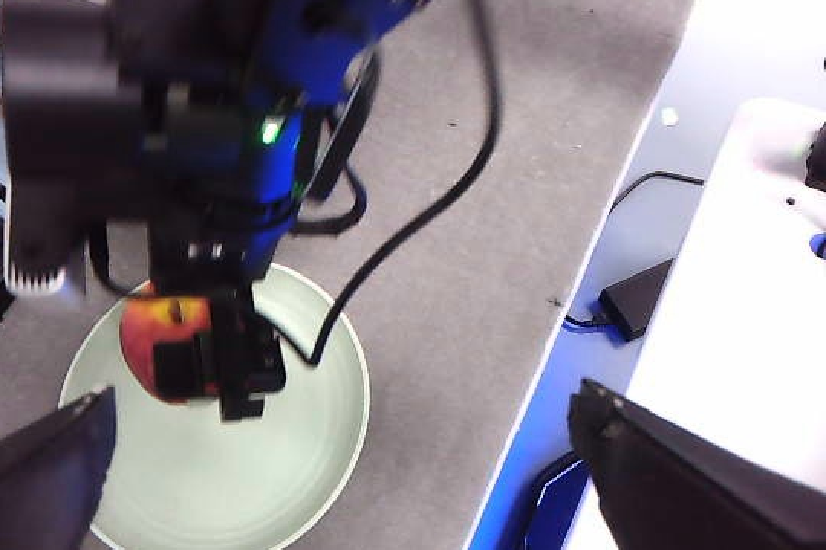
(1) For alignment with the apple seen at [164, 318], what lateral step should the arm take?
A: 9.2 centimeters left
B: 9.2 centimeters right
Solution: A
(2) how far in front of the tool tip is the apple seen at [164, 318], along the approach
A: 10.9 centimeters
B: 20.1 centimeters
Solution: B
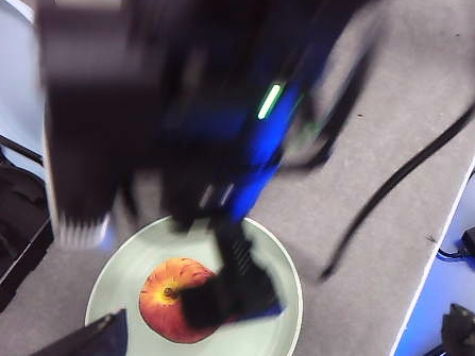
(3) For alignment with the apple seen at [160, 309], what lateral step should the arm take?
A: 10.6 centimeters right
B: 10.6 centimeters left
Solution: B
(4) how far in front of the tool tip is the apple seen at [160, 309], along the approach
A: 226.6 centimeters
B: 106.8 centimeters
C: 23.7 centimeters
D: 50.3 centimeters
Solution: C
